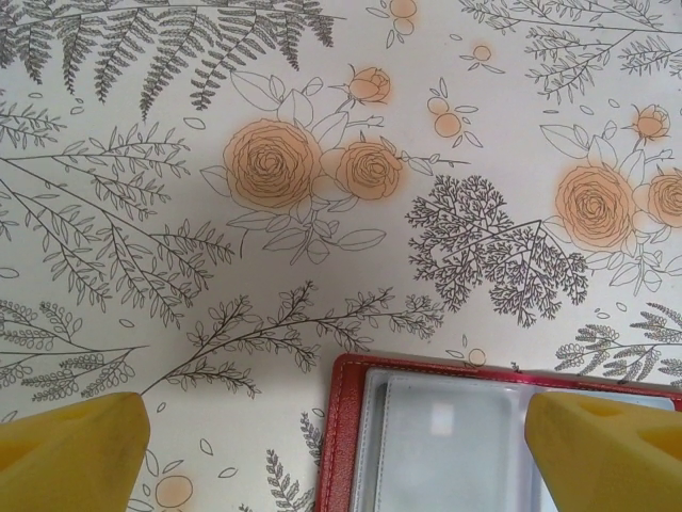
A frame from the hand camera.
Q1. Estimate depth: the spot at pixel column 239, row 153. Give it in cm.
A1. 17.2 centimeters.

Q2. Estimate depth: the spot at pixel column 155, row 190. Give it in cm.
A2. 16.5 centimeters.

Q3. Estimate depth: the spot at pixel column 590, row 182. Give it in cm.
A3. 19.1 centimeters.

Q4. Estimate depth: the spot at pixel column 340, row 133. Give it in cm.
A4. 17.9 centimeters.

Q5. Estimate depth: the spot at pixel column 83, row 18. Give it in cm.
A5. 17.3 centimeters.

